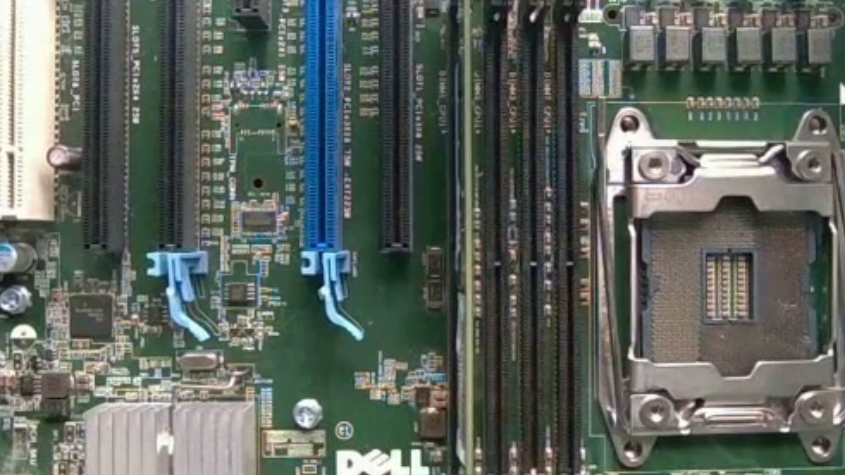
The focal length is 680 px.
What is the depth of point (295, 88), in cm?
19.7
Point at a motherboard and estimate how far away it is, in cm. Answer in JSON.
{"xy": [243, 148], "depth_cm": 19.6}
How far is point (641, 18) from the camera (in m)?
0.200
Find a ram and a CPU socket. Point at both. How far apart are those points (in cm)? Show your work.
Ram: pixel (465, 215), depth ~ 19.3 cm
CPU socket: pixel (732, 274), depth ~ 19.8 cm
Gap across the image ~ 8.0 cm
Depth gap = 19.8 - 19.3 = 0.5 cm
Total distance = sqrt(gap across the image**2 + depth gap**2) = sqrt(8.0**2 + 0.5**2) = 8.0 cm
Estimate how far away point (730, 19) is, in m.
0.201
